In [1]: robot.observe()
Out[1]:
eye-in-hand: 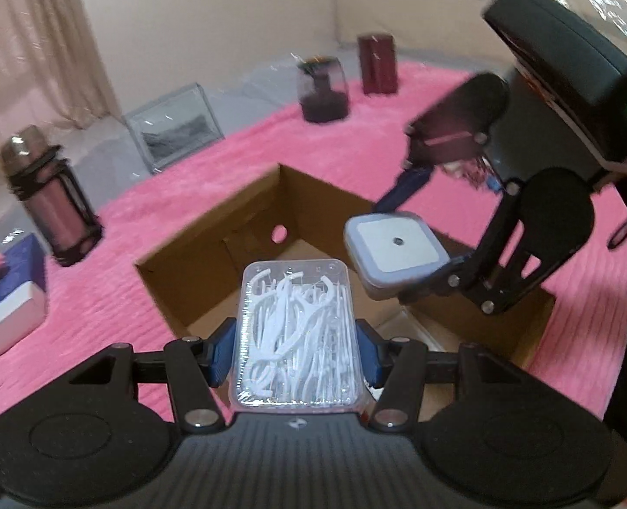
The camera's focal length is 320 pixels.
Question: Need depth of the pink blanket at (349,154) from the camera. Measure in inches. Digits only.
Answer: 24.0

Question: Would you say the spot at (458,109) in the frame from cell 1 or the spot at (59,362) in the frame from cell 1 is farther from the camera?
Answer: spot at (59,362) in the frame from cell 1

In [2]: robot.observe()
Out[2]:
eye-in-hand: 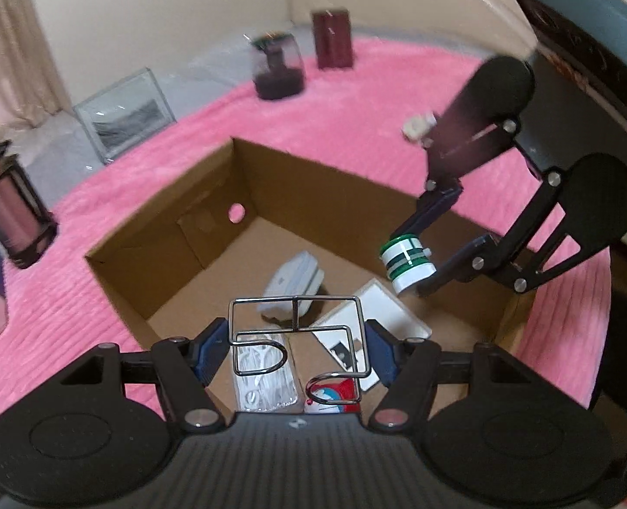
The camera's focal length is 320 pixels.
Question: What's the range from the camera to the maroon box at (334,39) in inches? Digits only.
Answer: 29.6

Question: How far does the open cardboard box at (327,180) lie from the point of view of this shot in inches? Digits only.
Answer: 11.6

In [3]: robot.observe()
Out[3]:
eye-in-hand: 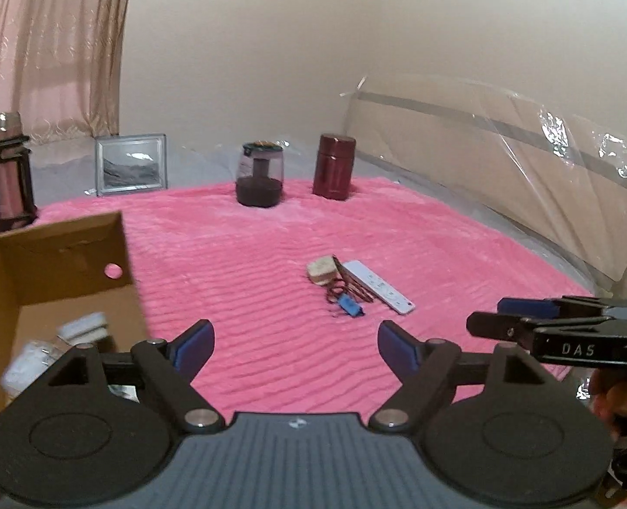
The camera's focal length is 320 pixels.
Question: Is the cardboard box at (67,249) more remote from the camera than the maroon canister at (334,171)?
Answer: No

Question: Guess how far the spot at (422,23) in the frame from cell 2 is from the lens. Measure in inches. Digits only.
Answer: 41.8

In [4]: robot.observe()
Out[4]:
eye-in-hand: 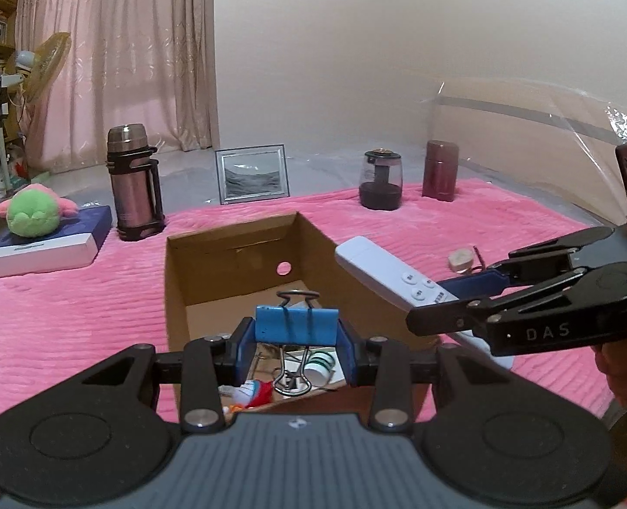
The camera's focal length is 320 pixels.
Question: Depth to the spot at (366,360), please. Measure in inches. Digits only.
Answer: 4.2

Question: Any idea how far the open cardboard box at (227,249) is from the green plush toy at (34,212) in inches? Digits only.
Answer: 21.3

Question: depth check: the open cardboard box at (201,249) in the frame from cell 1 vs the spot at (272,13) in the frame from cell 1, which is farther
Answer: spot at (272,13) in the frame from cell 1

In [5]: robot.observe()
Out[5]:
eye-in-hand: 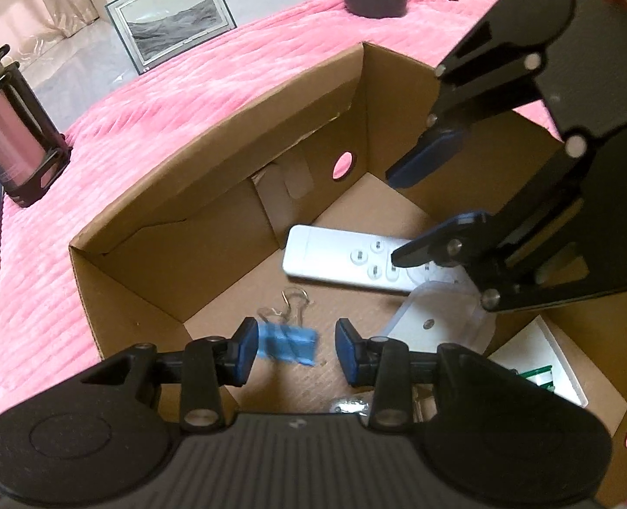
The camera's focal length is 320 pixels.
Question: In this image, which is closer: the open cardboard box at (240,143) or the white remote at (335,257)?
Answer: open cardboard box

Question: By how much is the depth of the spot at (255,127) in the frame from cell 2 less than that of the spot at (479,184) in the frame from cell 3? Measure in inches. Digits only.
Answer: 21.8

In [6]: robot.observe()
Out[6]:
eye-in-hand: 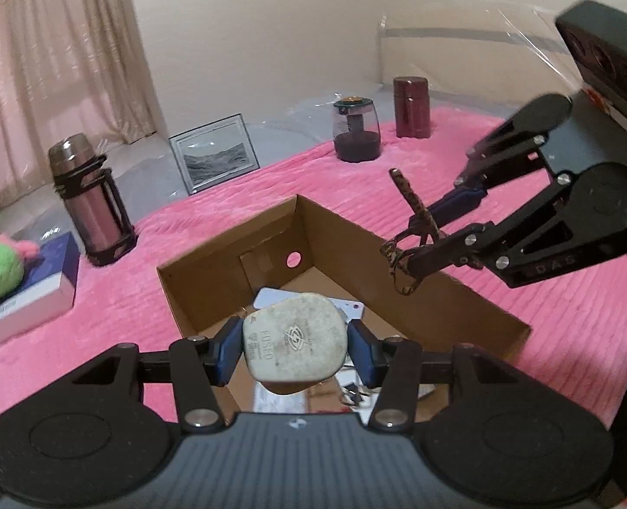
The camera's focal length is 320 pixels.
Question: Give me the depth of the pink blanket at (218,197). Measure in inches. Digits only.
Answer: 29.3

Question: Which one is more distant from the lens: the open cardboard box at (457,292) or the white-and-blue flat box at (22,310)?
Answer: white-and-blue flat box

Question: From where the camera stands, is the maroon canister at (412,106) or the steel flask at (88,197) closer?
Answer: steel flask

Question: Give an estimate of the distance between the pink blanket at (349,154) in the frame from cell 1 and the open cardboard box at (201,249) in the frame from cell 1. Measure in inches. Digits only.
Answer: 14.8

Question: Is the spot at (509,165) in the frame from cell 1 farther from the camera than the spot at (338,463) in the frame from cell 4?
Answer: Yes

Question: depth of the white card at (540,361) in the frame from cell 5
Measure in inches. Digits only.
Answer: 7.1

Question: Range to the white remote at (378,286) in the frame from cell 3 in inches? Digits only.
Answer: 21.0

